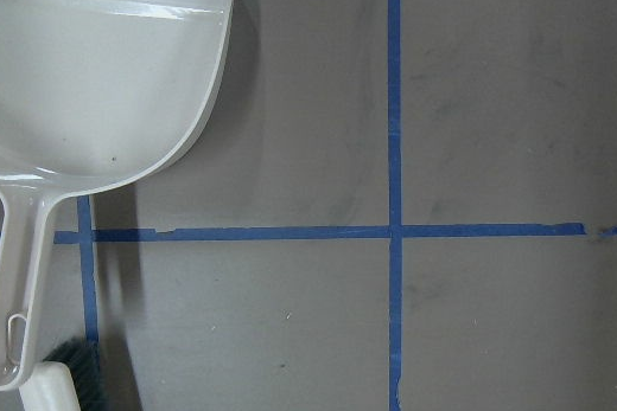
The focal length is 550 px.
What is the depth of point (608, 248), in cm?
45.2
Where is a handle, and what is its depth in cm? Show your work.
Pixel: (29, 207)
Endpoints: (11, 389), (28, 187)
Span in the image = sqrt((28 - 11)**2 + (389 - 187)**2) = 203 px
Real span ~ 14.1 cm
Depth = focal length * real span / span in the image = 550 * 14.1 / 203 = 38.2 cm
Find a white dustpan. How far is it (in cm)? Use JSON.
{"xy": [106, 65], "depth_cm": 41.9}
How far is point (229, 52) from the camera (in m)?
0.424
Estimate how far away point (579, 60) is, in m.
0.434
